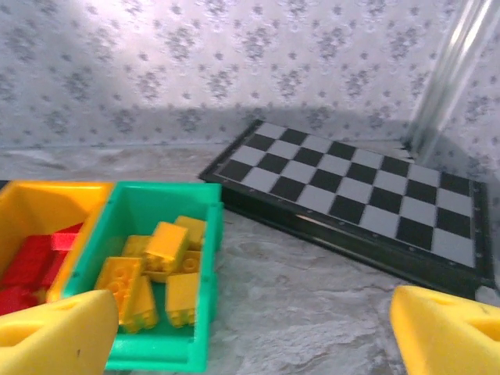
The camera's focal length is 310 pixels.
Q: Would you say the black-and-white checkerboard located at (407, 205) is left or right of the gripper?
A: Right
Q: remaining gripper advance to the yellow bin located at (35, 207)?
A: 24.9 cm
Q: Do you know how far the fingertips are from the green plastic bin located at (137, 205)?
A: 29.8 cm
